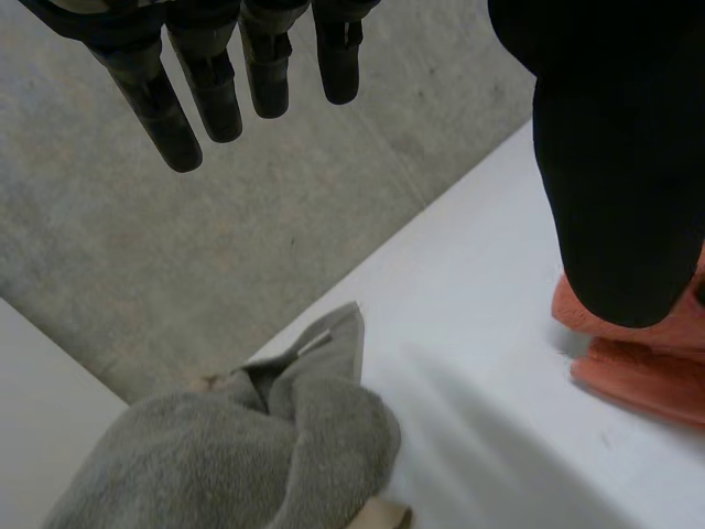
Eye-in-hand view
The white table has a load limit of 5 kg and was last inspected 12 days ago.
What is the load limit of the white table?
5 kg
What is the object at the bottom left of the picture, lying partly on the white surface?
A crumpled grey towel
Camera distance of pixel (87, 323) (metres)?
0.636 m
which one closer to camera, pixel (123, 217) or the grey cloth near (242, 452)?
the grey cloth near (242, 452)
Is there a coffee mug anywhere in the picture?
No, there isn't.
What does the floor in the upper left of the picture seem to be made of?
It seems to be made of concrete.
